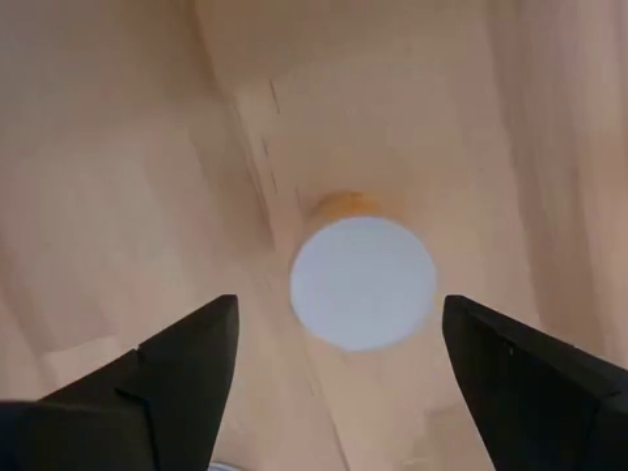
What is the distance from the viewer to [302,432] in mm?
224

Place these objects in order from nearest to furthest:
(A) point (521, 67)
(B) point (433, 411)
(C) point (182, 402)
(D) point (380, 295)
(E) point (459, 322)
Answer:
(C) point (182, 402) → (E) point (459, 322) → (D) point (380, 295) → (A) point (521, 67) → (B) point (433, 411)

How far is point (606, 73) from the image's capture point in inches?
7.00

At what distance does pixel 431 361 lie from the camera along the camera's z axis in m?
0.21

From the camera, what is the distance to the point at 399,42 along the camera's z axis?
0.18 m

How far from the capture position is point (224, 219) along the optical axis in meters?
0.20

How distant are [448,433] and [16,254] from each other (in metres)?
0.24

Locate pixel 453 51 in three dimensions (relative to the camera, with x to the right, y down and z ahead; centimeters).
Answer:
(5.8, -7.6, 17.7)

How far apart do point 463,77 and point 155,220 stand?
0.15m

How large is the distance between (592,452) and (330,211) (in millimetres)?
132

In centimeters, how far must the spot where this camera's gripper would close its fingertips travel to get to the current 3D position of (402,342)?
11.2

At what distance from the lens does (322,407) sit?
220mm

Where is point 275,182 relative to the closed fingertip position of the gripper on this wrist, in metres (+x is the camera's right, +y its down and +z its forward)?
(-0.026, -0.043, 0.082)

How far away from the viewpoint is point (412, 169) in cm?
18.9

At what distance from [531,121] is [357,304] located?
11.7cm

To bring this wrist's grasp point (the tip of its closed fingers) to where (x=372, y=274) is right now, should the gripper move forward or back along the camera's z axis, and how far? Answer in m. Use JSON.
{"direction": "forward", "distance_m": 0.023}

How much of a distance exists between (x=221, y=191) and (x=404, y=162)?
0.273 feet

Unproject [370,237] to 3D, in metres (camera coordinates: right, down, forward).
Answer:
(0.017, 0.001, 0.129)

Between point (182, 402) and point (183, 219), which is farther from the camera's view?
point (183, 219)

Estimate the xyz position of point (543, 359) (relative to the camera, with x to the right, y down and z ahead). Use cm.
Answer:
(3.8, 2.0, 7.0)

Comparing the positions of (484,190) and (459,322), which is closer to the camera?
(459,322)

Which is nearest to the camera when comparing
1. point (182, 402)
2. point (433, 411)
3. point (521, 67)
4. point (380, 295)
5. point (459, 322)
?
point (182, 402)

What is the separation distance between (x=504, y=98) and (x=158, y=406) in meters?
0.18

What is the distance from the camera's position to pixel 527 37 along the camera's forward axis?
17.5 centimetres

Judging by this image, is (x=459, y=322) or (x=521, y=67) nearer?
(x=459, y=322)

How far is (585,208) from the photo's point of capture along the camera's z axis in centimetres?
19.2

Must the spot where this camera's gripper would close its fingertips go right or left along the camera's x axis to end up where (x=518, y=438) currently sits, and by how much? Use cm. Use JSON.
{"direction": "right", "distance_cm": 2.9}
